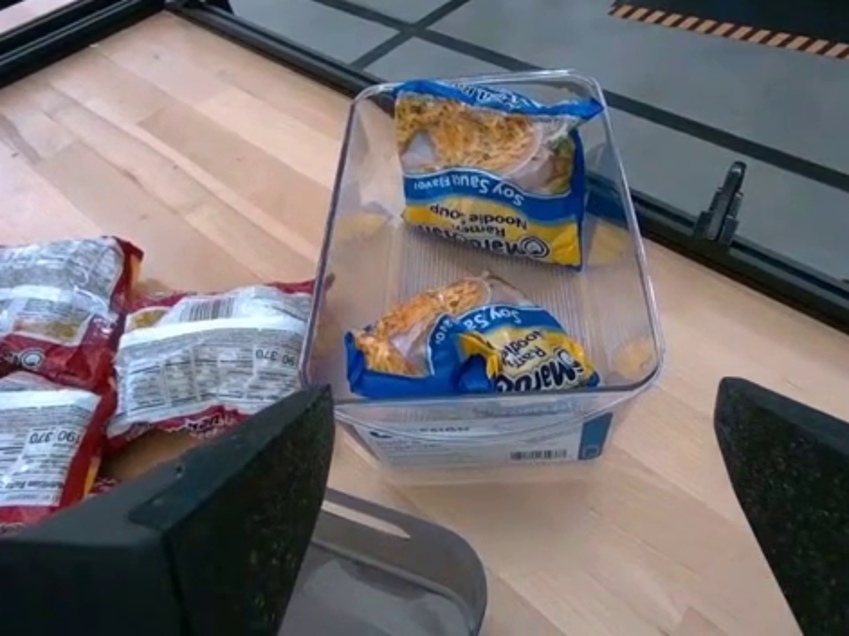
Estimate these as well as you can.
Q: In a mirror-image copy of this picture, where would the red Maruchan packet at (27, 314) be relative to the blue-and-yellow noodle packet at (487, 141): right or left?
A: right
Q: Suppose the blue-and-yellow noodle packet at (487, 141) is dragged straight away from the red Maruchan packet at (27, 314). Which way does it move in the camera's view, right or left?
A: right
Q: Plotting raw top-origin pixel (x, y) centers on a standard y-up chart, which point sits nearer the chart's top, the red Maruchan packet at (27, 314) or the blue-and-yellow noodle packet at (487, 141)?
A: the red Maruchan packet
